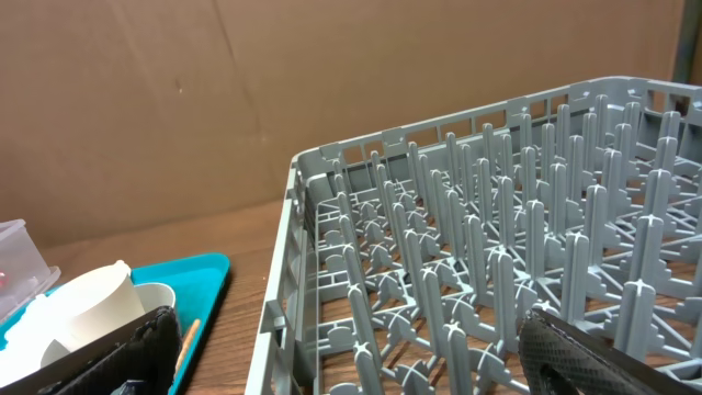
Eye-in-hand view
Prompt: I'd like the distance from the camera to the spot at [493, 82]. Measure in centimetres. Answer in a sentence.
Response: The camera is 56.4cm from the spot at [493, 82].

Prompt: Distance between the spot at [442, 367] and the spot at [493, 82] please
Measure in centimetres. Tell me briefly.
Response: Around 45.7cm, point to point.

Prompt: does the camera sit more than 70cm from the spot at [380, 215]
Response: Nope.

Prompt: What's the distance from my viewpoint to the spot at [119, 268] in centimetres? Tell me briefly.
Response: Approximately 35.2cm.

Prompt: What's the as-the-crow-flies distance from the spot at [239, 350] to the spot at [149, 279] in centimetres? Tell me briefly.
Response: About 23.7cm apart.

